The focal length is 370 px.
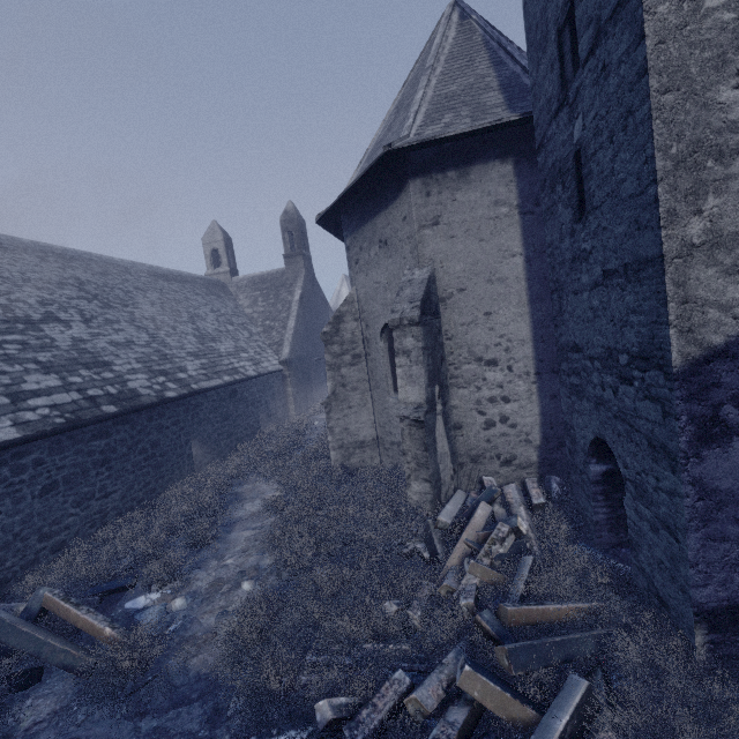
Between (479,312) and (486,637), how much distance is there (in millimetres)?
5510

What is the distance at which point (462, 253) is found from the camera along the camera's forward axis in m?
7.50

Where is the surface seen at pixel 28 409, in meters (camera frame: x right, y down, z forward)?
(-6.92, 0.81, 7.50)

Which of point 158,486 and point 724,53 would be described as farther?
point 158,486

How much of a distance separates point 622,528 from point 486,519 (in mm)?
2029

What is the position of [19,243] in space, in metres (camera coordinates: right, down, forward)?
(-12.59, -4.54, 13.27)

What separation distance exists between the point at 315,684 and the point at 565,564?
350 centimetres

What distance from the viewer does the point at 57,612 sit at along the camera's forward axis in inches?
213

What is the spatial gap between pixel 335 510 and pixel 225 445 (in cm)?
735

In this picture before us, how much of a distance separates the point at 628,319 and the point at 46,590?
8913 millimetres

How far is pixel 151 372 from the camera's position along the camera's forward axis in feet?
36.8

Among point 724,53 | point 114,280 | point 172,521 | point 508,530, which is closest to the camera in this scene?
point 724,53

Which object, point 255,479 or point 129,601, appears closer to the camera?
point 129,601

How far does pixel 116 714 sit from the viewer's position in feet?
13.6

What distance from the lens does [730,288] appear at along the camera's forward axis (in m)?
3.16

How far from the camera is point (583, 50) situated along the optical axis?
4219 millimetres

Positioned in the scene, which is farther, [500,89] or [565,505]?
[500,89]

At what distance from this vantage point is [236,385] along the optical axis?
14.5 metres

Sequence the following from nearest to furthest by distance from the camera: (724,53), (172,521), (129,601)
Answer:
(724,53)
(129,601)
(172,521)

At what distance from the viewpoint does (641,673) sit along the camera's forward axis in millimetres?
3455

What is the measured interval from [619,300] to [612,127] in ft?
5.82

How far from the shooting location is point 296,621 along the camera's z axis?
4.72 metres

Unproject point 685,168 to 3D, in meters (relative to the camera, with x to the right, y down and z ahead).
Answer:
(2.68, -1.71, 3.14)
